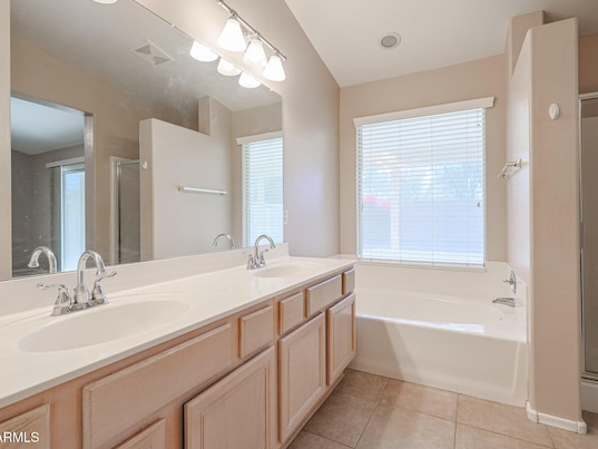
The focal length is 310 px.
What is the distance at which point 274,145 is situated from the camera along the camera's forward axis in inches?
88.8

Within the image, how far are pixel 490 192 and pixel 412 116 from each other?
0.98 metres

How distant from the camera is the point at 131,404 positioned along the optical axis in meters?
0.75

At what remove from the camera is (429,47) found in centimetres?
255

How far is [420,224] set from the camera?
9.40 feet

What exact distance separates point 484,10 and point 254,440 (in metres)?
2.95

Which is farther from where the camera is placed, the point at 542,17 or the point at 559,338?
the point at 542,17

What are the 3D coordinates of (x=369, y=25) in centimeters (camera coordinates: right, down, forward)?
(57, -160, 245)

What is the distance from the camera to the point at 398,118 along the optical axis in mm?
2921

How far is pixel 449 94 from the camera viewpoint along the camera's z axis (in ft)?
8.92

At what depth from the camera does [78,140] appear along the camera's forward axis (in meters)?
1.21

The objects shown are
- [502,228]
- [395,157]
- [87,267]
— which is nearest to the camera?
[87,267]

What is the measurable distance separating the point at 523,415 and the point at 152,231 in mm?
2216

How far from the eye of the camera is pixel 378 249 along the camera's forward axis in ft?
10.2

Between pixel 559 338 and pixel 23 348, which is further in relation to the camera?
pixel 559 338

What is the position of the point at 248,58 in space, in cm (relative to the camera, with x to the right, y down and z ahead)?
(-32, -108, 203)

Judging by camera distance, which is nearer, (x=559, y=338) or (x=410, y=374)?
(x=559, y=338)

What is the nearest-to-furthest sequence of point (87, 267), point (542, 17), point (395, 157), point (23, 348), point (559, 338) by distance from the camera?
1. point (23, 348)
2. point (87, 267)
3. point (559, 338)
4. point (542, 17)
5. point (395, 157)

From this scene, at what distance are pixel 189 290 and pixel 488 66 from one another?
2.91 meters

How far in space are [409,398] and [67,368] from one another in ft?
6.15

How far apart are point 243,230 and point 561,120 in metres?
1.89

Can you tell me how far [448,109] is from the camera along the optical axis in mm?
2691

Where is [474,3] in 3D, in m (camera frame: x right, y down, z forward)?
(1.26, -1.57, 2.13)
